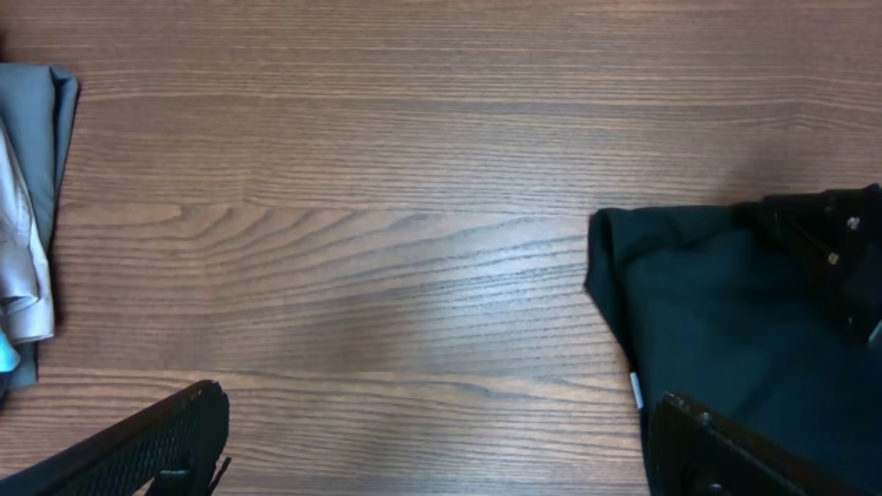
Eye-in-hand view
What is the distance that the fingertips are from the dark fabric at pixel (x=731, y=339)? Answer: Approx. 301 mm.
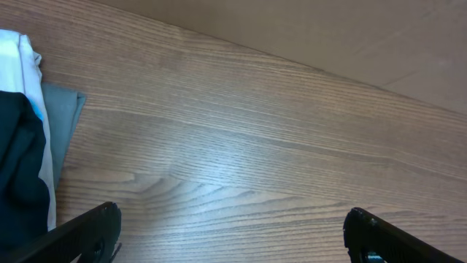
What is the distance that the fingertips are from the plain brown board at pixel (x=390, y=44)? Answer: Approx. 411 mm.
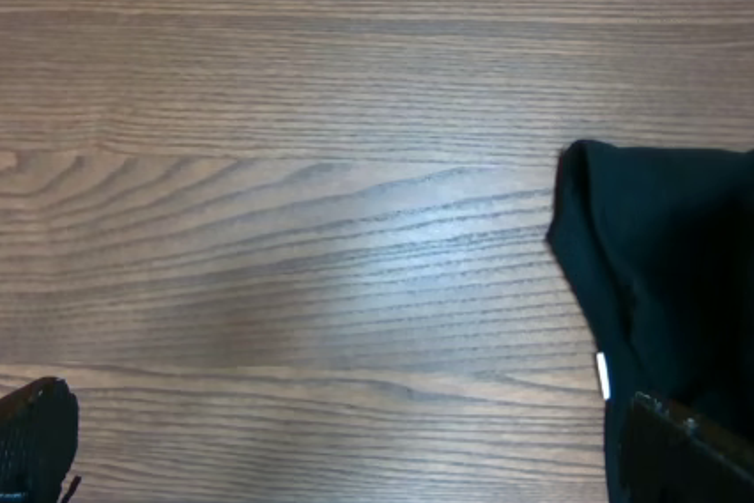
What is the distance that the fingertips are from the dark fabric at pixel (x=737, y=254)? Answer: Approx. 322 mm.
